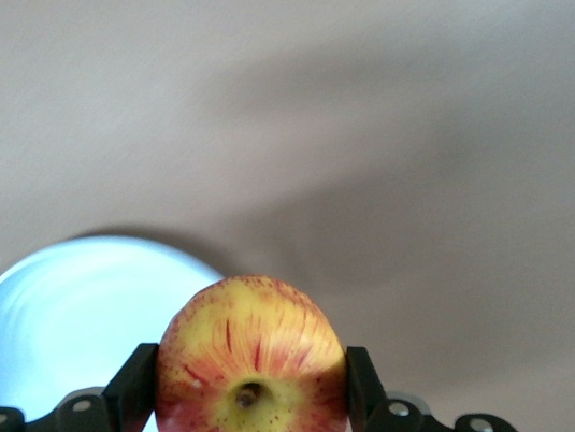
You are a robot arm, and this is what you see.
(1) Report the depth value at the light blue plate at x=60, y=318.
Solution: Roughly 28 centimetres.
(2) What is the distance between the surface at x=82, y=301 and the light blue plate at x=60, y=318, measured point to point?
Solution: The distance is about 2 centimetres.
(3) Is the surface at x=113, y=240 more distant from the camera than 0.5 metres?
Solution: no
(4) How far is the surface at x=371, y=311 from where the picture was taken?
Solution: About 30 centimetres from the camera.
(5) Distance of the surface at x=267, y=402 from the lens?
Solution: Looks like 13 centimetres.
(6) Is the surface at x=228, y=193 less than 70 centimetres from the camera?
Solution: yes
